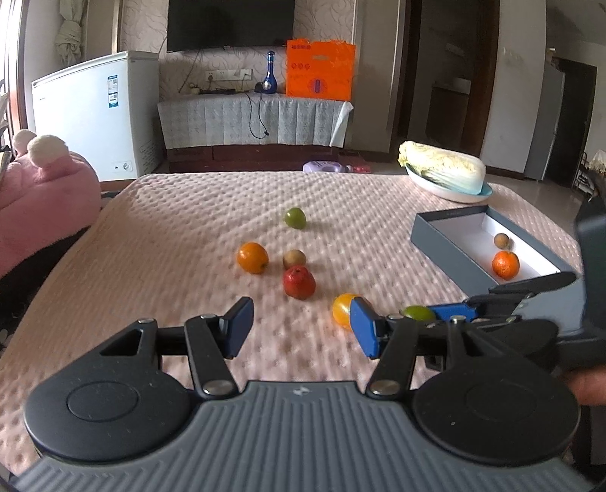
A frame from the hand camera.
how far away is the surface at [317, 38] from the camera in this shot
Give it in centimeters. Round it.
I'd say 171 cm.
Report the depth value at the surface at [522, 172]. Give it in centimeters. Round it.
I'd estimate 246 cm.
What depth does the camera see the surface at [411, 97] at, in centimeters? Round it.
The surface at [411, 97] sits about 305 cm away.
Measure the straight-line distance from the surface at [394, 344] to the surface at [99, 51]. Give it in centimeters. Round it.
Somewhere around 263 cm.
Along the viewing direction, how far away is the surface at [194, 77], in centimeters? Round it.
I'd estimate 176 cm.
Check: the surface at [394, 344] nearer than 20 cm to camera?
Yes
